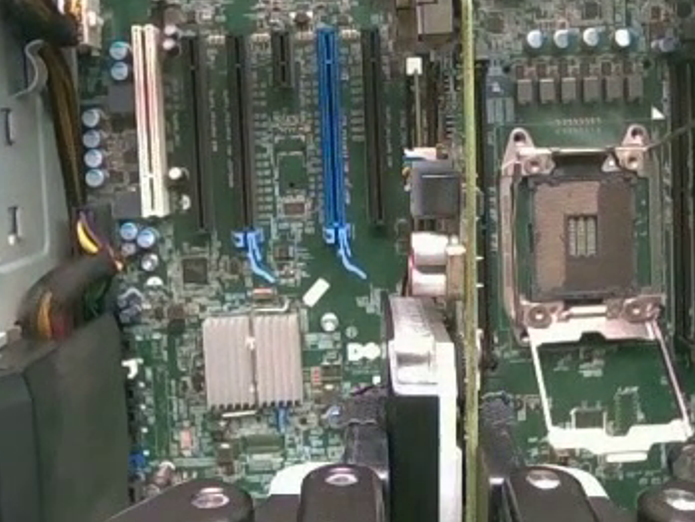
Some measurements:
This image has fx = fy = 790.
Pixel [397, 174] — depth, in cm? 36.4 cm.
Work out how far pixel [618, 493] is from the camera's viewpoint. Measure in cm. 38.9 cm.
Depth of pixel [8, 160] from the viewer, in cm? 30.8 cm.
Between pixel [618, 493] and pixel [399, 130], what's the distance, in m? 0.207 m.
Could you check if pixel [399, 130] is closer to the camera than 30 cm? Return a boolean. False
